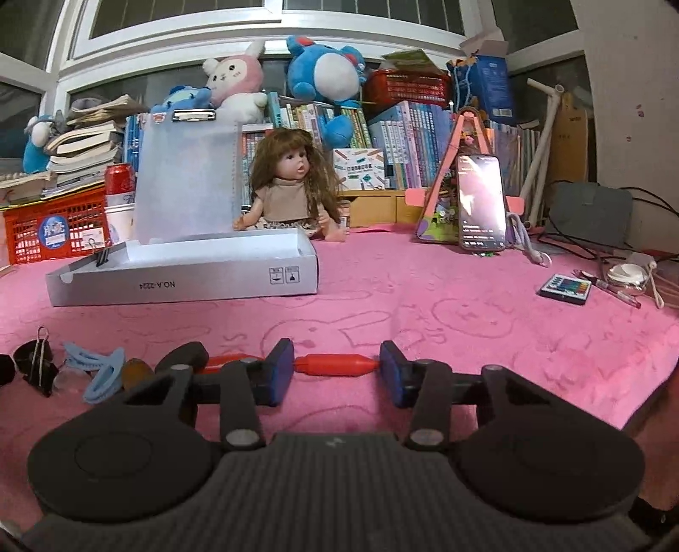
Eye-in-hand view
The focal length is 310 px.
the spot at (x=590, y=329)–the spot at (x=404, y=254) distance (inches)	11.9
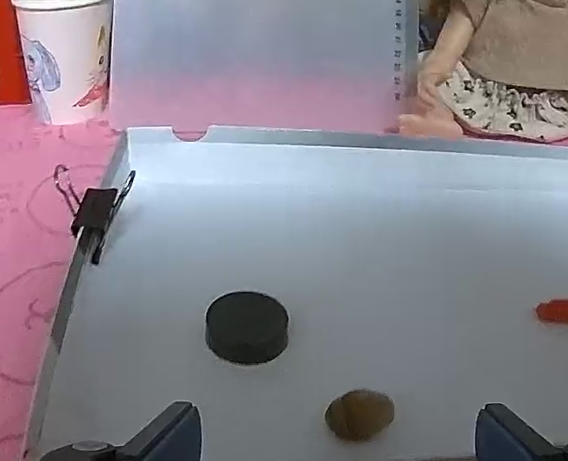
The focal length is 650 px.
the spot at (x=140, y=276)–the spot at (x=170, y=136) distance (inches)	4.1
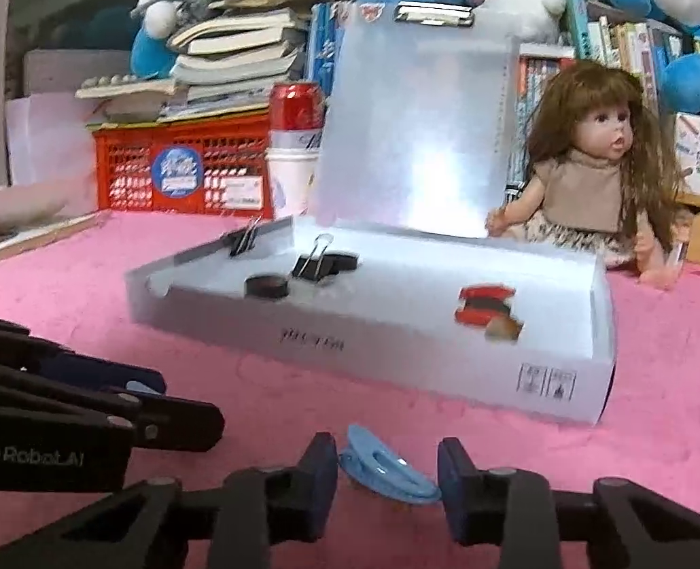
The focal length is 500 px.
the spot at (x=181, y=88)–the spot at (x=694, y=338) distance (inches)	27.7
